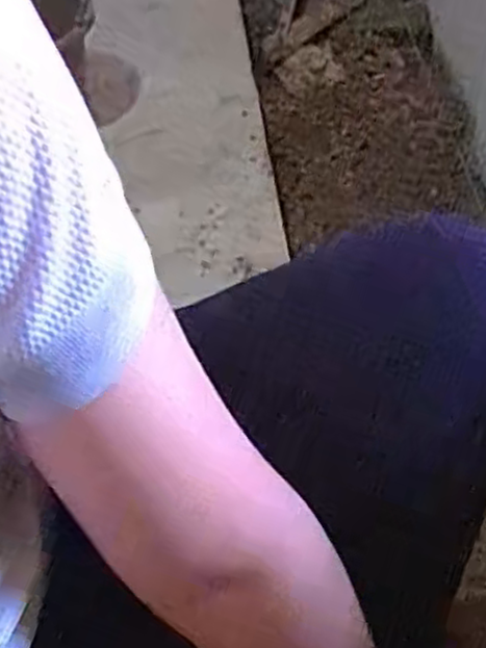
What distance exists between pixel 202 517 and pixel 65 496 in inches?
2.55

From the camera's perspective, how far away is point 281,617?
38.6 cm

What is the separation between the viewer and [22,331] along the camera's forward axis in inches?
11.13

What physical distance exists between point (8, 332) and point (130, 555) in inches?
5.83

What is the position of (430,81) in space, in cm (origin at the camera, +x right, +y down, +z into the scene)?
(37.0, -46.3, 154.2)

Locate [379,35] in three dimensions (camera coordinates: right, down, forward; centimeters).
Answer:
(28.7, -58.3, 165.3)

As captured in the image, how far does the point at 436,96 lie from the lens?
1.522 metres

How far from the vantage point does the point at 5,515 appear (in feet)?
1.200

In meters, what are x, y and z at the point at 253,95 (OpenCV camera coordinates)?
(0.025, -0.414, 1.493)

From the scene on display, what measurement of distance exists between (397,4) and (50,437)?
1.586 meters

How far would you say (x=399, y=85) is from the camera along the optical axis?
5.130ft

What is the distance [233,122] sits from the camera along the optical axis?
4.719 feet

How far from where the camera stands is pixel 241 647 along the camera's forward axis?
16.08 inches

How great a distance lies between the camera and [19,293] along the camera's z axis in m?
0.277

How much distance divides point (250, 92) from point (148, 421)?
49.96 inches

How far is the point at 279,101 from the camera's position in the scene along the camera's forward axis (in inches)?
58.86

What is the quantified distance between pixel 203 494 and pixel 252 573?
0.054 m

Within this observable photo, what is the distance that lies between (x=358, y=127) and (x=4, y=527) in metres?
1.199
